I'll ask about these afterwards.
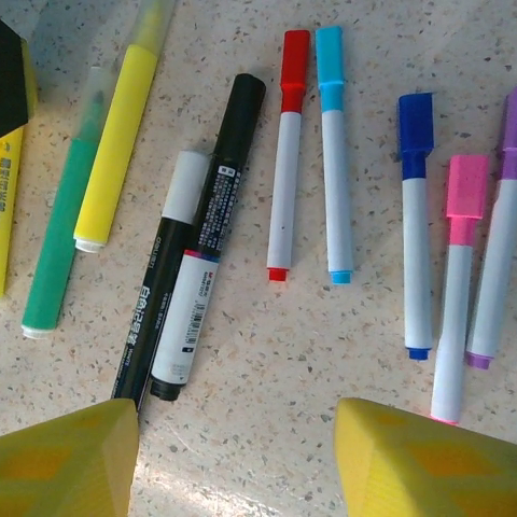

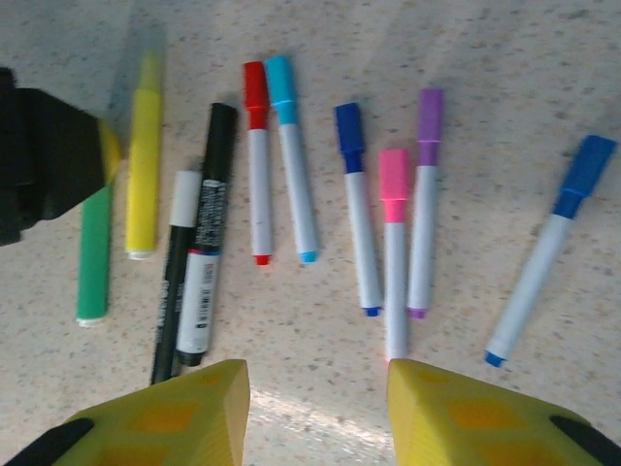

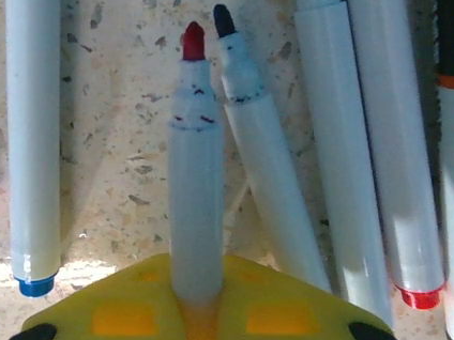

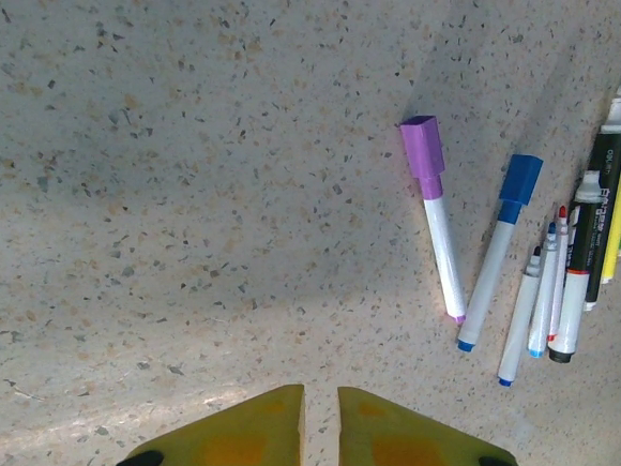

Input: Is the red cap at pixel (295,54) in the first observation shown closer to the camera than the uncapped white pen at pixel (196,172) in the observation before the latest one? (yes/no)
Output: no
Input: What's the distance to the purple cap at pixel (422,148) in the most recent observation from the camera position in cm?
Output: about 17.2 cm
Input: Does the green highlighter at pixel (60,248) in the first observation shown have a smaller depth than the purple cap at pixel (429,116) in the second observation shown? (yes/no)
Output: no
